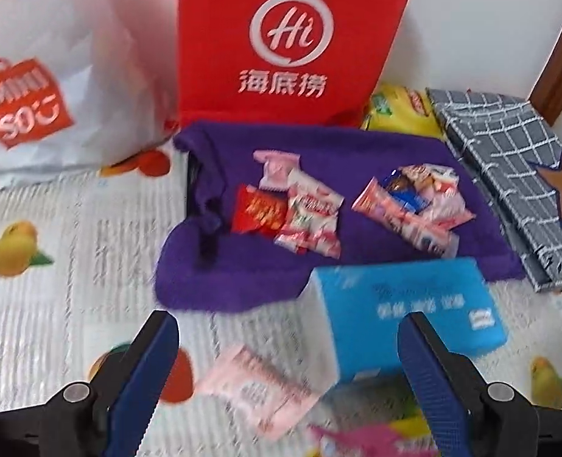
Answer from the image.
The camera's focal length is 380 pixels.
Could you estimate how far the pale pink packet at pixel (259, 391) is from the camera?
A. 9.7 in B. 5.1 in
A.

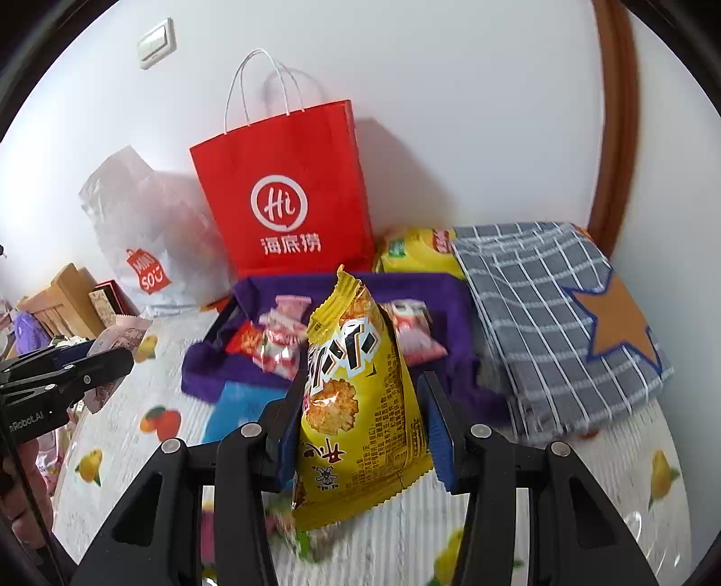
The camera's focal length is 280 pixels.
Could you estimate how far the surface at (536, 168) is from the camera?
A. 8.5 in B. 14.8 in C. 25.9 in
B.

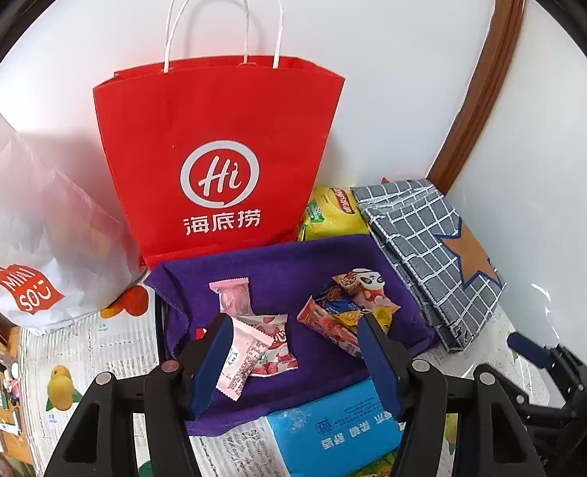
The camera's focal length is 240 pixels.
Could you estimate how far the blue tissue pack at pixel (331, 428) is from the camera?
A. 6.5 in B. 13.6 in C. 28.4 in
A.

